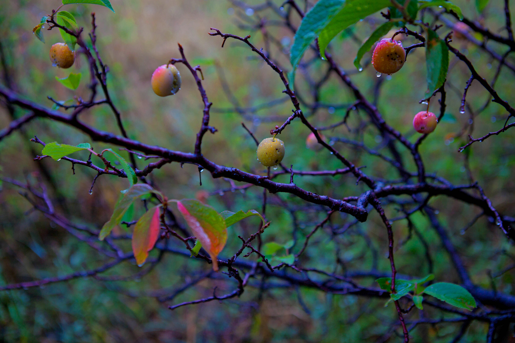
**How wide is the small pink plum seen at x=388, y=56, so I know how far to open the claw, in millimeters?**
26 millimeters

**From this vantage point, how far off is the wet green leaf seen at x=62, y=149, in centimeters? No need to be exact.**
23 centimeters

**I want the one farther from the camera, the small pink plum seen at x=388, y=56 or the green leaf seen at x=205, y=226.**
the small pink plum

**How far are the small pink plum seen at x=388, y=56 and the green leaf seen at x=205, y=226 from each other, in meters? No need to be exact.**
0.20 meters

